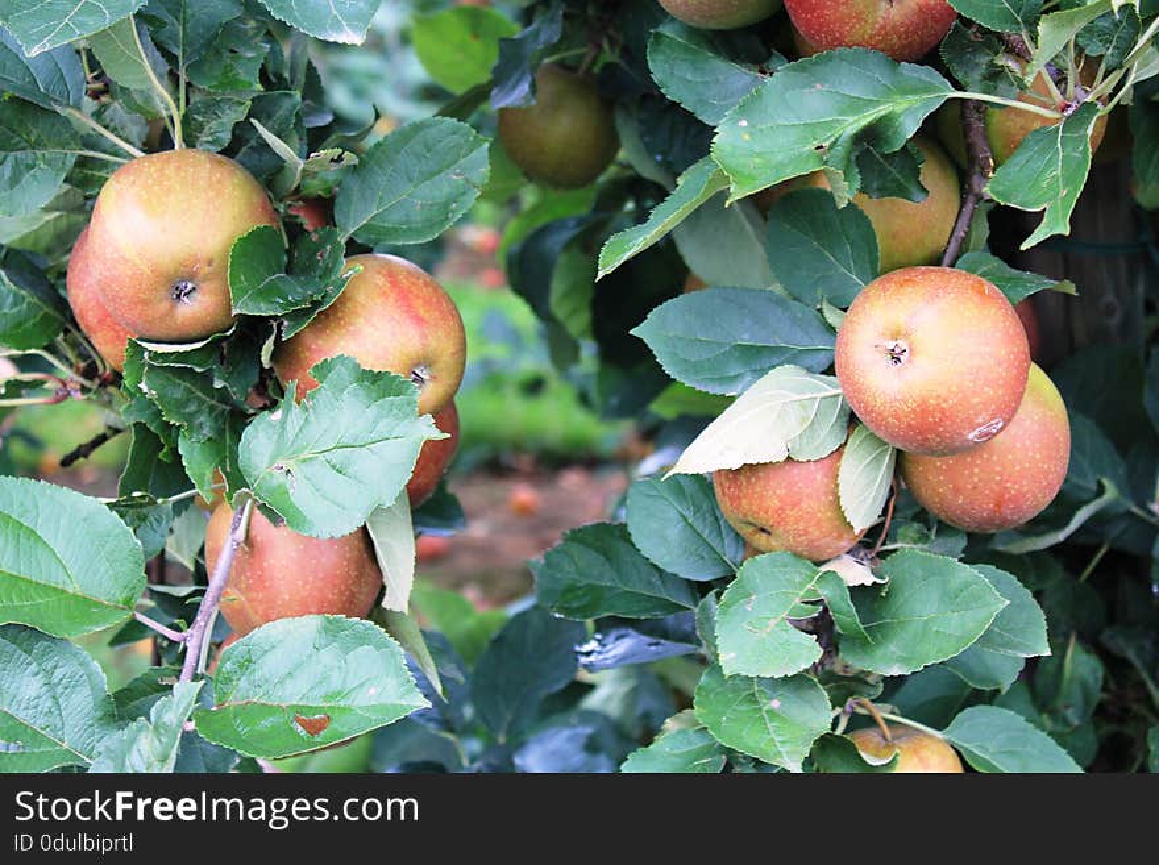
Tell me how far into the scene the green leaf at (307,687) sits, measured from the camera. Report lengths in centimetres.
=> roughly 68.6 cm
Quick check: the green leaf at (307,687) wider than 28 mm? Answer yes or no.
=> yes
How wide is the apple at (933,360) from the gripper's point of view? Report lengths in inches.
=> roughly 2.9 in
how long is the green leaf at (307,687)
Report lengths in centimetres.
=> roughly 8.0 cm
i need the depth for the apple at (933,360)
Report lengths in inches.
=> roughly 27.6 in
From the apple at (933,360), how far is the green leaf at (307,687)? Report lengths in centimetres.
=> roughly 26.5 cm
